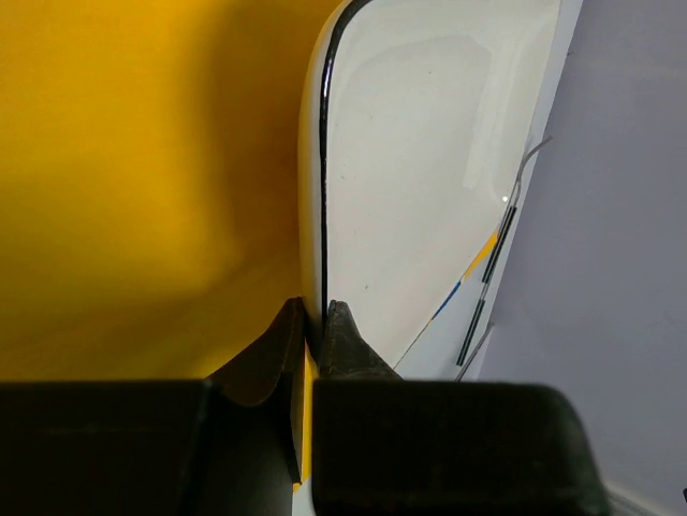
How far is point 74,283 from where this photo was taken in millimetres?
107

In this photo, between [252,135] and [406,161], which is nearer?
[252,135]

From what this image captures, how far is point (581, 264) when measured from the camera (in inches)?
28.61

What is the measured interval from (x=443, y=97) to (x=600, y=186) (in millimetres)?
587

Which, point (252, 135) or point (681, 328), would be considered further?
point (681, 328)

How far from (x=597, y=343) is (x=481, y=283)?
0.346m

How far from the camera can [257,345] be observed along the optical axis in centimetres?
9.9

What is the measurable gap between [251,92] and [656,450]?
0.974 metres

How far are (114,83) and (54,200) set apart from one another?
0.101 feet

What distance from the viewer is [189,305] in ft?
0.469

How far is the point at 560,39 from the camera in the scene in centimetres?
51.2

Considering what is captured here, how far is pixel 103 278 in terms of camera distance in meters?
0.113

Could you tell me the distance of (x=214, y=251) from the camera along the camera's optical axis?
144 mm

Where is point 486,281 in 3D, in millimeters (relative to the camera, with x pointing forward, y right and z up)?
(615, 221, -28)

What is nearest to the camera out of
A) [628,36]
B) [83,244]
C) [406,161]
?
[83,244]

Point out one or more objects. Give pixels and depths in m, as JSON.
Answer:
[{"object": "plate", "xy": [429, 161], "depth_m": 0.206}, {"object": "mat", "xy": [141, 183], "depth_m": 0.113}]

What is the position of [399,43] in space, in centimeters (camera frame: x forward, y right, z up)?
(15.3, 2.4, 8.0)

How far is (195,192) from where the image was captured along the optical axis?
129 mm
